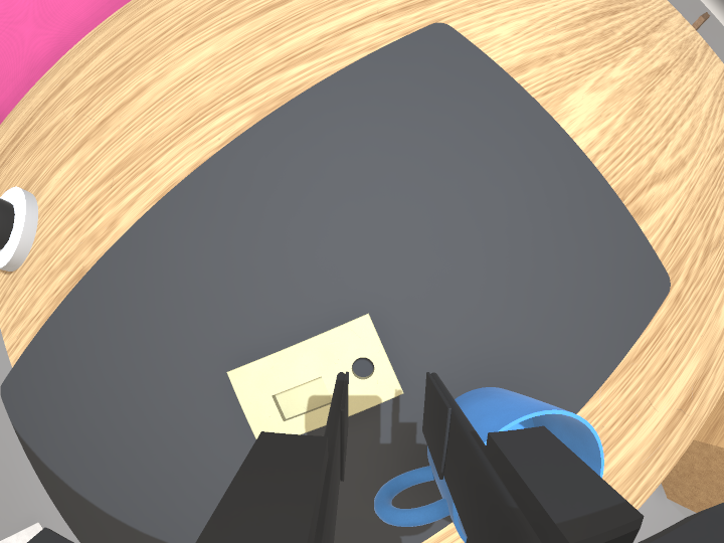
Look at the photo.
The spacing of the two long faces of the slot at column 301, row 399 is 19 millimetres.
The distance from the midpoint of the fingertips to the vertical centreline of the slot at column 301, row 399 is 51 millimetres.
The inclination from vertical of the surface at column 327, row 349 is 90 degrees.
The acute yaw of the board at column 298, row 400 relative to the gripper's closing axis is 25 degrees.
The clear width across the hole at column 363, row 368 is 14 millimetres.
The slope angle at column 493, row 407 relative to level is 89 degrees.
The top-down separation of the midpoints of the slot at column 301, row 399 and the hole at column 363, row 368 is 44 millimetres.
